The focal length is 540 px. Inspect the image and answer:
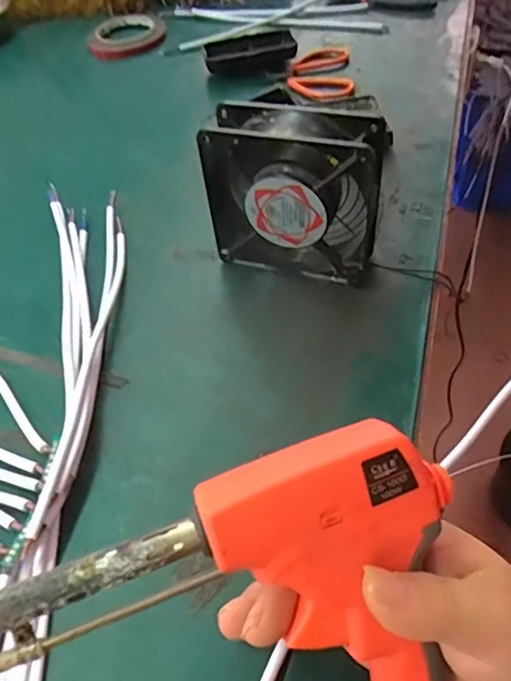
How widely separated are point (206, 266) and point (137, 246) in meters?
0.069

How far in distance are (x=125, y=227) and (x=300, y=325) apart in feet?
0.642

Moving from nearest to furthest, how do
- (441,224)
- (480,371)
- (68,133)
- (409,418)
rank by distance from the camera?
1. (409,418)
2. (441,224)
3. (68,133)
4. (480,371)

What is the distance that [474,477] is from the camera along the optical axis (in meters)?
1.051

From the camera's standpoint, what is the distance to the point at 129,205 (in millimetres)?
509

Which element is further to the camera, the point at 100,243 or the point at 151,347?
the point at 100,243

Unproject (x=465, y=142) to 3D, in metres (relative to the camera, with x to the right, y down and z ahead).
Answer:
(0.488, -0.460, 1.253)

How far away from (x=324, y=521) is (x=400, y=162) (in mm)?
415

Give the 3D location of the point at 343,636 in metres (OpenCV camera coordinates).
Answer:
(0.034, 0.114, 0.208)

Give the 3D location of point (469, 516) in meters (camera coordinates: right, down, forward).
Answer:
(0.417, 0.343, 1.053)

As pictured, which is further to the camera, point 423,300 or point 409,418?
point 423,300

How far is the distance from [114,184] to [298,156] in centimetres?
22.9

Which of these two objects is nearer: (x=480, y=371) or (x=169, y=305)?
(x=169, y=305)

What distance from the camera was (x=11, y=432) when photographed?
1.168 feet

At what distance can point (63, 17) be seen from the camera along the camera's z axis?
2.784 ft

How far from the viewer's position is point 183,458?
0.339m

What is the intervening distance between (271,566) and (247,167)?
275mm

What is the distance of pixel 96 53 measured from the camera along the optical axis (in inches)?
29.42

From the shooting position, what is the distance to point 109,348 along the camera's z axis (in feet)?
1.315

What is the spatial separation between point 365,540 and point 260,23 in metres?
0.759

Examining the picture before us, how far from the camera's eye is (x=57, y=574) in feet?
0.594

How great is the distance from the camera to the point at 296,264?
433mm

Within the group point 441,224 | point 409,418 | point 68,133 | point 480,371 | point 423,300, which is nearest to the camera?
point 409,418
